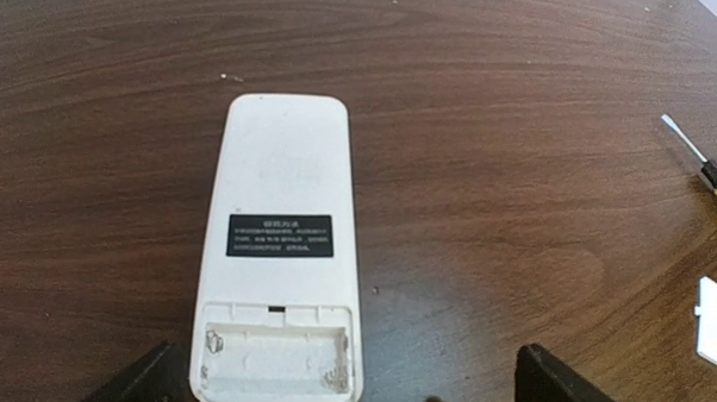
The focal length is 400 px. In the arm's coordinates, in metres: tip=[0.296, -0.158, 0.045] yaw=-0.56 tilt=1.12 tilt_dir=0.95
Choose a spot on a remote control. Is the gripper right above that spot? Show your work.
Remote control: pixel (278, 247)
Spot straight below the gripper: (341, 383)
Offset right in the image ≈ -0.023 m
Offset up in the image ≈ 0.044 m
Image right, in the arm's axes = (cos(yaw), sin(yaw)) = (cos(-0.56), sin(-0.56)) = (0.847, -0.531)
Image up, in the arm's axes = (-sin(yaw), cos(yaw)) = (0.531, 0.847)
Move = offset right · image right + offset up · image up = -0.023 · (0.847, -0.531) + 0.044 · (0.531, 0.847) = (0.004, 0.049) m
New position = tip + move = (0.296, -0.158) + (0.004, 0.049) = (0.300, -0.109) m
Length of the move = √(0.004² + 0.049²) = 0.049 m
Lined up (within 0.02 m)? 0.049 ≥ 0.02, so no
